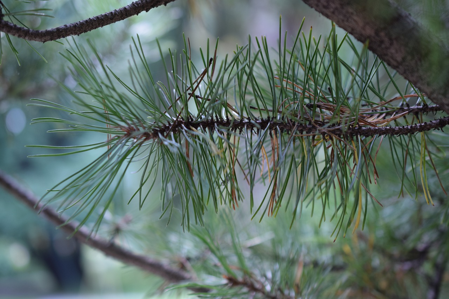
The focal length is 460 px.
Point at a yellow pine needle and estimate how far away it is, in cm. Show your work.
Pixel: (359, 193)
Edge pixels: (353, 141), (355, 230)
Size in the image = √((355 - 353)² + (230 - 141)²) = 89 px
Actual size ≈ 6.3 cm
Distance = focal length × actual size / size in the image = 460 × 6.3 / 89 = 32.6 cm
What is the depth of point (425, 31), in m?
0.26
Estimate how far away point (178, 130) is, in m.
0.31
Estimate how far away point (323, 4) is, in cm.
26.5
